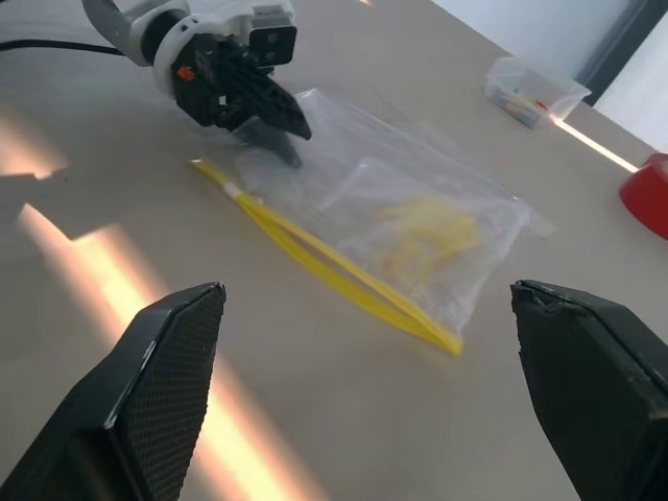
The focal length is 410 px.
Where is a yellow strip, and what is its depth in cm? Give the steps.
Pixel: (398, 312)
Endpoints: (230, 197), (457, 354)
Size in pixels = sqrt((457 - 230)^2 + (354 - 197)^2) = 276 px
Real size: about 17.4 cm
Depth = focal length * real size / size in pixels = 410 * 17.4 / 276 = 25.8 cm
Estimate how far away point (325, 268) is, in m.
0.254
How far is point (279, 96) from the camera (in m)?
0.283
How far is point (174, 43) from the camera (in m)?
0.266
